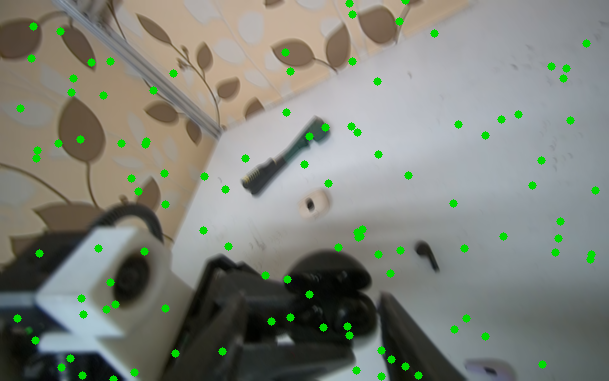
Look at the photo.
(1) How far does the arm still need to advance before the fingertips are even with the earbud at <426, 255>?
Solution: 12.8 cm
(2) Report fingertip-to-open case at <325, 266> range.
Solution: 2.4 cm
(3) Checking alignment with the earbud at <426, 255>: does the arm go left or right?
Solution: right
